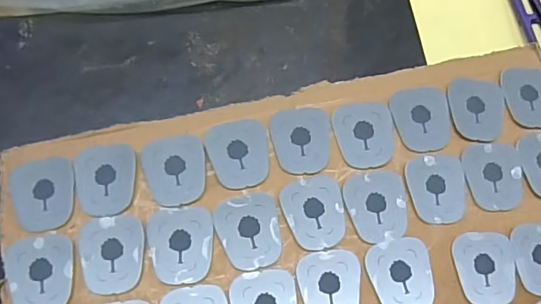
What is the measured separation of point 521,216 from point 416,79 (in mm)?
97

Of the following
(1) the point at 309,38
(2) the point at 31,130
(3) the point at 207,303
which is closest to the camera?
(3) the point at 207,303

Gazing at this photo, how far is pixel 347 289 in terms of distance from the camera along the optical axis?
248 mm

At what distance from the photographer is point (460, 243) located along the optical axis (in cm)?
25.8

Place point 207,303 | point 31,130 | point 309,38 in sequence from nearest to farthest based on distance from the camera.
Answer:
point 207,303
point 31,130
point 309,38

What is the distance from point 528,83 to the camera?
0.290 m

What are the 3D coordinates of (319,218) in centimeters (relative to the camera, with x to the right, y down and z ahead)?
(2.7, 3.6, 25.8)

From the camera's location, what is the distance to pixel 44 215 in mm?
248

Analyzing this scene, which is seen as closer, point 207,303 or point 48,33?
point 207,303

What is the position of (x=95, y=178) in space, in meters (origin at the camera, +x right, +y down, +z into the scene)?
(-0.094, 0.015, 0.254)

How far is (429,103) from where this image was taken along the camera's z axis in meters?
0.279

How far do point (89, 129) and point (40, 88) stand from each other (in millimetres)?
38

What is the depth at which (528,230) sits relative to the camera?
264mm

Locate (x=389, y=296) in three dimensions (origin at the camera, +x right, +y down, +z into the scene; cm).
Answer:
(6.2, 7.6, 24.8)

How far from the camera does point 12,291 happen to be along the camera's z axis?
23.6 centimetres

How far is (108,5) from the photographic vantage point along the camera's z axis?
283 millimetres

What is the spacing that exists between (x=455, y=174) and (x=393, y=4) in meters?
0.118

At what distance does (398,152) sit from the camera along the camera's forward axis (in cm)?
27.1

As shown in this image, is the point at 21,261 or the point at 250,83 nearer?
the point at 21,261

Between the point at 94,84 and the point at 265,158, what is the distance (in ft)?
0.362

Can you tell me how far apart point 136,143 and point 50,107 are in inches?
2.20

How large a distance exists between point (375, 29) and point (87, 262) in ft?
0.712
